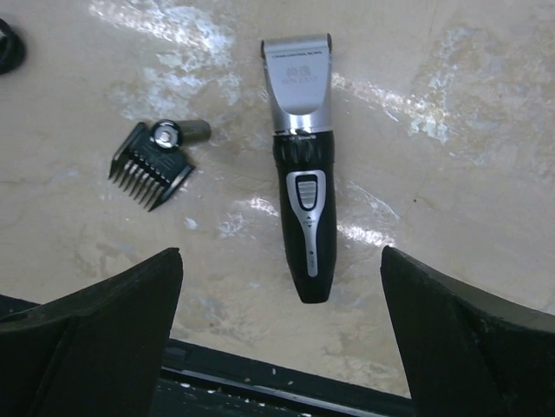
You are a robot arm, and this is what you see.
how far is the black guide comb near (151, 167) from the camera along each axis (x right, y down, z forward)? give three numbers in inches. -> (-3.8, -1.3, 9.6)
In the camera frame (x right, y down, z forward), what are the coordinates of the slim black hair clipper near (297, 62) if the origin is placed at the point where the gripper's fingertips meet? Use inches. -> (0.4, -4.3, 2.2)
